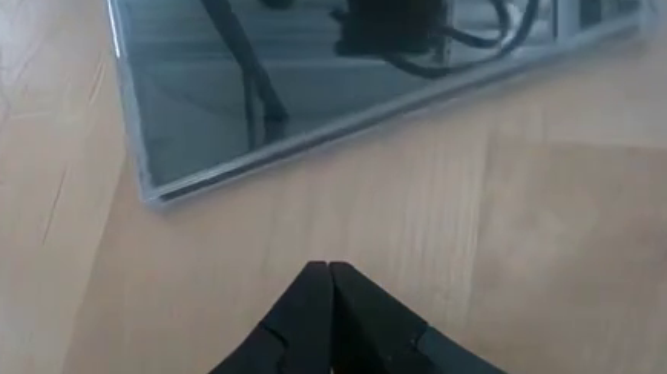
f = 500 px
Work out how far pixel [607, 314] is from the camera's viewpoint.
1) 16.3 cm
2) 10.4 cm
2
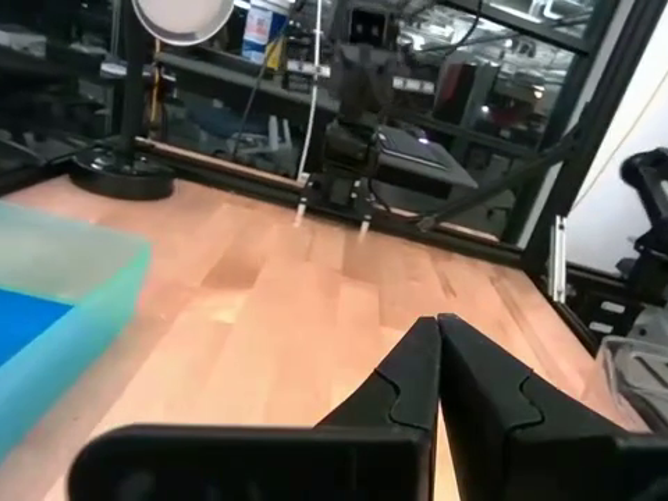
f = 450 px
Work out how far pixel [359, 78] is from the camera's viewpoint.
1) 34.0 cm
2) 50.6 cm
2
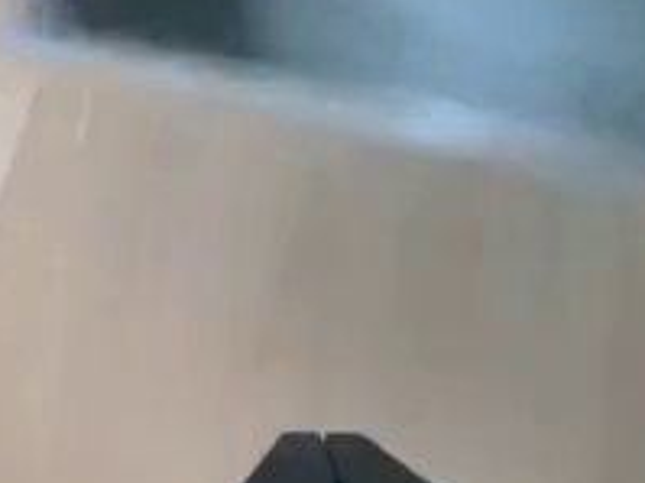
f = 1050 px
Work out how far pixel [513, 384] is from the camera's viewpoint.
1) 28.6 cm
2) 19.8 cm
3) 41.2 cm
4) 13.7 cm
4
